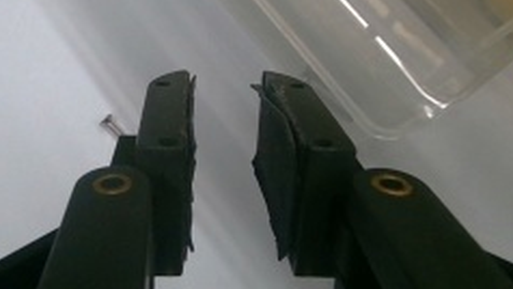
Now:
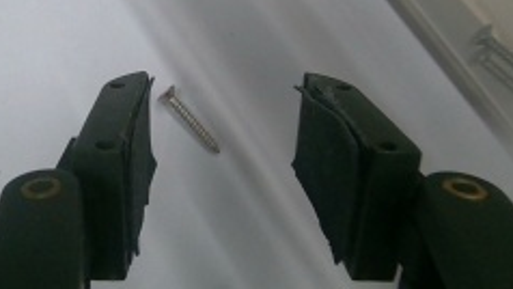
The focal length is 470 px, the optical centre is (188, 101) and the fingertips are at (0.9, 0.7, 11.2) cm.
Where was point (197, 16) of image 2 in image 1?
[127, 64]
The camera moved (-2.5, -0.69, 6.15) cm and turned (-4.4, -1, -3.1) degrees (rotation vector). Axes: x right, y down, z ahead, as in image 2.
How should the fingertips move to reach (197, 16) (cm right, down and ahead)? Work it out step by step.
Same point in image 1: (127, 64)
Lens distortion: small
Corrected for the turn = (127, 64) rotated by (4.4, 1, 3.1) degrees = (138, 24)
Disparity in x = 138 - 197 = -59 px
Pixels from centre = 138 - 188 = -50 px
Depth = (focal length · move right - pixels from centre · move ahead) / disparity = (470 · (-2.5) - (-50) · 6.15) / (-59) = (-1175 - (-307.5)) / (-59) = -867.5 / (-59) = 14.7 cm
Right of the camera = (x - centre x) · depth / focal length = (197 - 188) · 14.7 / 470 = 0.3 cm
Down from the camera = (y - centre y) · depth / focal length = (16 - 101) · 14.7 / 470 = -2.7 cm
Offset = (right, down, depth) - fingertips = (0.3, -2.7, 14.7) - (0.9, 0.7, 11.2) = (-0.6, -3.4, 3.5) cm
If I closed now, would that point be between the fingertips? no
